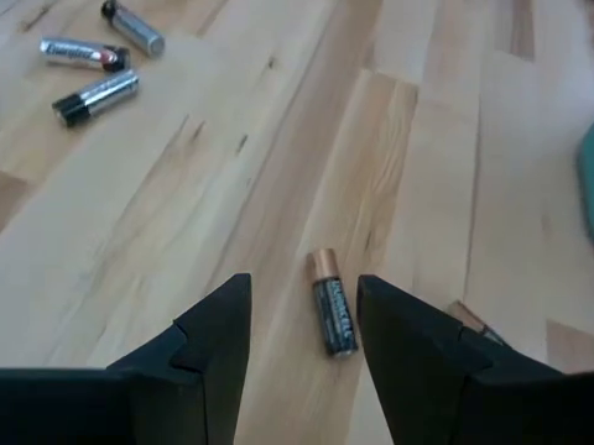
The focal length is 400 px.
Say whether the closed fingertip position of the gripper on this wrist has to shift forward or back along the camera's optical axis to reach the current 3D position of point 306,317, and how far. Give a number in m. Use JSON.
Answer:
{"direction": "forward", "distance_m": 0.079}

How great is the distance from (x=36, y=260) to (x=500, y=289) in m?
0.232

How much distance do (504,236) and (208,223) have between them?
0.169m

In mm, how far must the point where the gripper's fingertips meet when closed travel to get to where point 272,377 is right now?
78

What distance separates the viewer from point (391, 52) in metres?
0.310

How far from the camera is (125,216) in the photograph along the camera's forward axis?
195 millimetres

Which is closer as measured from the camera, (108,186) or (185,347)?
(185,347)

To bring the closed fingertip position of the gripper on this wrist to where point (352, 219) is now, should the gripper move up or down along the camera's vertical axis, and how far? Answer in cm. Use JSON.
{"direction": "up", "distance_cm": 2.2}

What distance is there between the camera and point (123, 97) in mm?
231

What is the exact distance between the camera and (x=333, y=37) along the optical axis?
1.007 feet

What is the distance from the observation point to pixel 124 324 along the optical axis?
169 millimetres

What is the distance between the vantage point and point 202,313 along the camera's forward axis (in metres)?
0.079

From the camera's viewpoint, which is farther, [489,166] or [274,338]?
[489,166]

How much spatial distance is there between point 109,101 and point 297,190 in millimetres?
119

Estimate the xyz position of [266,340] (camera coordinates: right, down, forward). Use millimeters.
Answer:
(-14, 53, 179)

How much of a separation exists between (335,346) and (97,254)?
0.387ft

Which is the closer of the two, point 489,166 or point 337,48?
point 489,166

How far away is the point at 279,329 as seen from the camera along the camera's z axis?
0.183m

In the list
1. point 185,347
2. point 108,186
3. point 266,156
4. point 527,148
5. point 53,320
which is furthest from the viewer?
point 527,148

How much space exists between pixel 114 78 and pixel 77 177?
6.5 cm

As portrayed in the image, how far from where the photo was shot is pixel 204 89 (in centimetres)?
25.2

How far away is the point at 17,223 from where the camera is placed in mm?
182

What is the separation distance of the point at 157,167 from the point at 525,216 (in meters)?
0.218

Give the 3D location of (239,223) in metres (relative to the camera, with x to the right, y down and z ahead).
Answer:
(-0.030, 0.000, 0.207)

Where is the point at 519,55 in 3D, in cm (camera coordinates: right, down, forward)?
(18.2, -13.8, 34.3)

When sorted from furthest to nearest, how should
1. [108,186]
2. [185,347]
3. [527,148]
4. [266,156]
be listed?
[527,148]
[266,156]
[108,186]
[185,347]

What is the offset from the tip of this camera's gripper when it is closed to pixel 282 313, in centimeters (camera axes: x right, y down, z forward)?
(-0.9, 2.2, 7.7)
